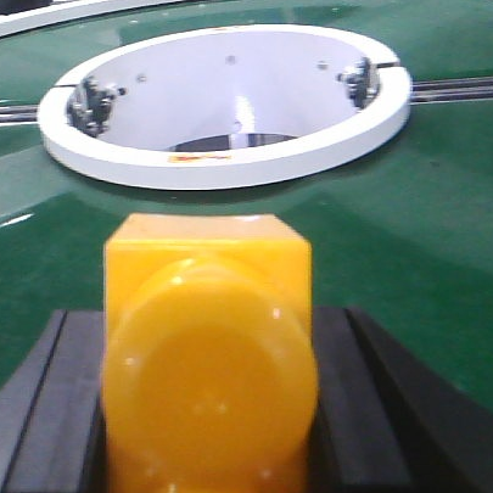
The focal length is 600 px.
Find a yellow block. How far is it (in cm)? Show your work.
Pixel: (209, 369)
Edges: (105, 359), (313, 359)
Size in pixels = 313 - 105 = 208 px
Physical size ~ 3.1 cm
Depth = focal length * physical size / size in pixels = 600 * 3.1 / 208 = 8.9 cm
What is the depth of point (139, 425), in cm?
8.9
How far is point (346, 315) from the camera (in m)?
0.121
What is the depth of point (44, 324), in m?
0.547
